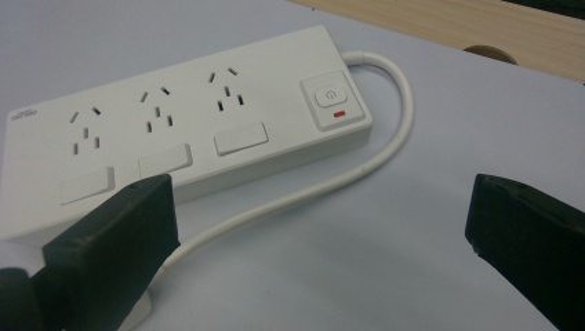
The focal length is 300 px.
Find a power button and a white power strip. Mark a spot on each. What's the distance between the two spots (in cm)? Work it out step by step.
Power button: at (330, 95), depth ~ 17.8 cm
White power strip: at (220, 120), depth ~ 17.8 cm
Gap across the image ~ 6.7 cm
Depth gap = 17.8 - 17.8 = 0.0 cm
Distance = sqrt(gap across the image**2 + depth gap**2) = sqrt(6.7**2 + 0.0**2) = 6.7 cm
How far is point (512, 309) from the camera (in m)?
0.151
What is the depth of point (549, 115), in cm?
19.5
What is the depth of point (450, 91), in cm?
20.7
